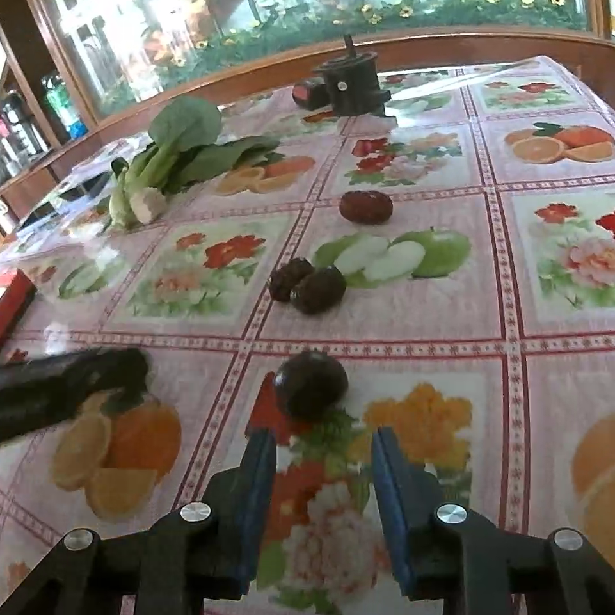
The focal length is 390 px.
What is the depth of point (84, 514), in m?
0.148
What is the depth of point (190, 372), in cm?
18.8
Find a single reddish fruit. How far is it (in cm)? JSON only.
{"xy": [367, 207], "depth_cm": 21.8}
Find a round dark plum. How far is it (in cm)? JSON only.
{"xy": [310, 384], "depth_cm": 14.5}
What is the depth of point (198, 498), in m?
0.143
